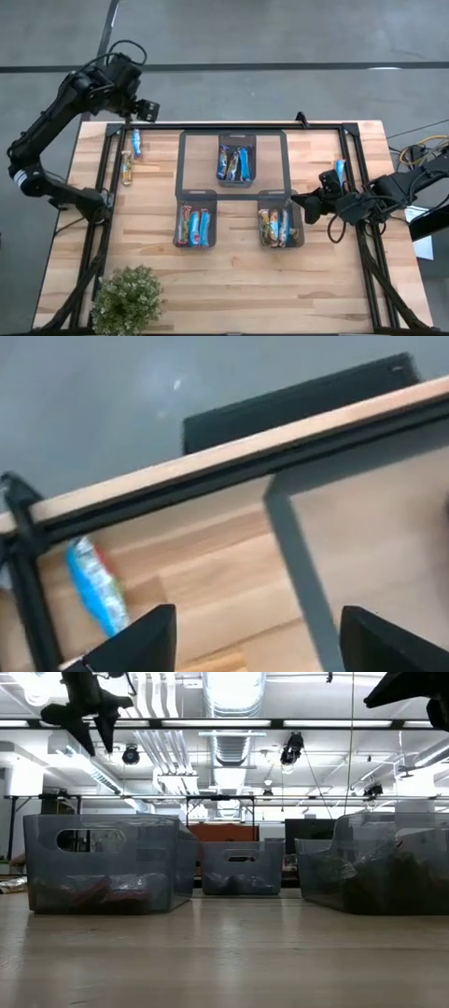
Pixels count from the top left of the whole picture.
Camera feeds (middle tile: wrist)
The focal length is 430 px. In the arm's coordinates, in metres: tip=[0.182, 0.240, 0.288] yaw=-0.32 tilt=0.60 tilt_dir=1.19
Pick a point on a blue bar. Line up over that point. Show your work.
Blue bar: pixel (98, 586)
Where the gripper would land: (220, 648)
Gap right in the picture ≈ -0.105 m
Gap up in the picture ≈ 0.052 m
Picture right, in the arm's axes = (cos(yaw), sin(yaw)) = (cos(-0.32), sin(-0.32)) = (0.949, -0.315)
Picture up, in the arm's axes = (-sin(yaw), cos(yaw)) = (0.315, 0.949)
Move = gap right × picture right + gap up × picture up = -0.105 × (0.949, -0.315) + 0.052 × (0.315, 0.949) = (-0.083, 0.082) m
New position = tip + move = (0.182, 0.240) + (-0.083, 0.082) = (0.099, 0.322) m
Distance to move = √((-0.083)² + 0.082²) = 0.117 m
Lined up before the move (within 0.02 m)? 0.117 ≥ 0.02, so no
